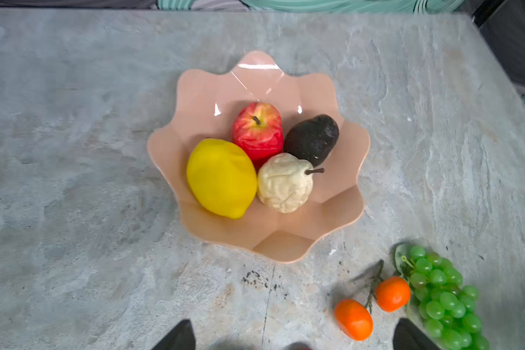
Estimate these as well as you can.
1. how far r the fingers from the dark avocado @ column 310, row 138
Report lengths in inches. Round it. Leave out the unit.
9
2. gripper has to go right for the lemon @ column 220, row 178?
no
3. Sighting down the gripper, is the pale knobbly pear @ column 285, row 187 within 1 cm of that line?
no
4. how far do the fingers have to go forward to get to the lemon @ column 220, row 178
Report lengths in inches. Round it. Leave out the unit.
6
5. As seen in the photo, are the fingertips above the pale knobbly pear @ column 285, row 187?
no
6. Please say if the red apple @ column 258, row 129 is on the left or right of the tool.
left
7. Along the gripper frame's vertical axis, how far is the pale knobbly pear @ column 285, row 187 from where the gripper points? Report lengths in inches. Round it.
1 down
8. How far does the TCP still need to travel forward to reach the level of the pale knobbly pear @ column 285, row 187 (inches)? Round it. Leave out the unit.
7
